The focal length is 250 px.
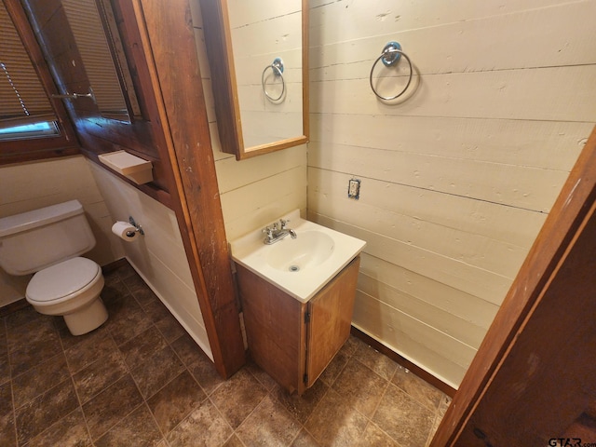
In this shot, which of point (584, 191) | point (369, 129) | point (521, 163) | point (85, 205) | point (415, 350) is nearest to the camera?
point (584, 191)

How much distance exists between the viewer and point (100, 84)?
107 cm

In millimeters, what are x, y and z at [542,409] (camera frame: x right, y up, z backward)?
(366, -278, -373)

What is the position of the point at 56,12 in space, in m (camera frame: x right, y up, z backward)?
(-1.16, 1.01, -1.19)

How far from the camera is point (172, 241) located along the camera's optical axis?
1196mm

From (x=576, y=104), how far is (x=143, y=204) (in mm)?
1721

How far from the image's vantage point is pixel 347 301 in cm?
127

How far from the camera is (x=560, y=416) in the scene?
360 millimetres

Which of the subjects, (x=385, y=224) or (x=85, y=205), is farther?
(x=85, y=205)

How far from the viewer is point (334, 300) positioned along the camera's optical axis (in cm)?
113

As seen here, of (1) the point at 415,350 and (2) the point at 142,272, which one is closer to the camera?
(1) the point at 415,350

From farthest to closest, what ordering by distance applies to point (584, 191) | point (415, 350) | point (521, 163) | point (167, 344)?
point (167, 344), point (415, 350), point (521, 163), point (584, 191)

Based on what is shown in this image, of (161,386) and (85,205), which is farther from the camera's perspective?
(85,205)

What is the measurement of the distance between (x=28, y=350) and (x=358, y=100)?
246 centimetres

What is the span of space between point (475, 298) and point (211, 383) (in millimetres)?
1420

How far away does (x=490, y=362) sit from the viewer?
0.43 meters

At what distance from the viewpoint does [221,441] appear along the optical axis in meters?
1.17

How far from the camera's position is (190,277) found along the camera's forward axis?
1198mm

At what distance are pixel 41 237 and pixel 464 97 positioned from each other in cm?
249

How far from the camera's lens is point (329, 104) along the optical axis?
1.17 m

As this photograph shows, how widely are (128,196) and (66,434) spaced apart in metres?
1.21

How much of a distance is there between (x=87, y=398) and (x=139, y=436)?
0.41m

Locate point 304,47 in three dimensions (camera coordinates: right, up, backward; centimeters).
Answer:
(3, 74, -105)
